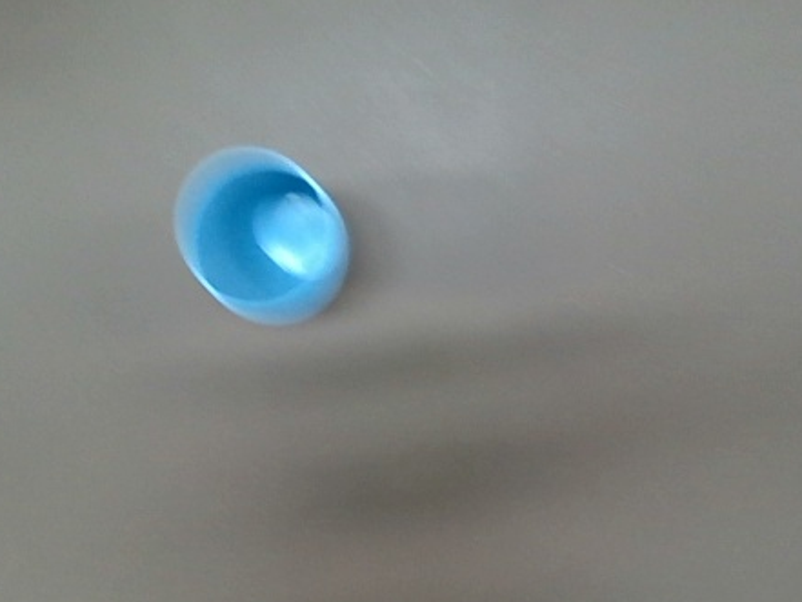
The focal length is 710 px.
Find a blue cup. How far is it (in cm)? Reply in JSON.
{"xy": [262, 239], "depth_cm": 42.2}
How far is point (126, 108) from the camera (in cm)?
42.6
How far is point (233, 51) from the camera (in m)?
0.42
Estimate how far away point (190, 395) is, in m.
0.47
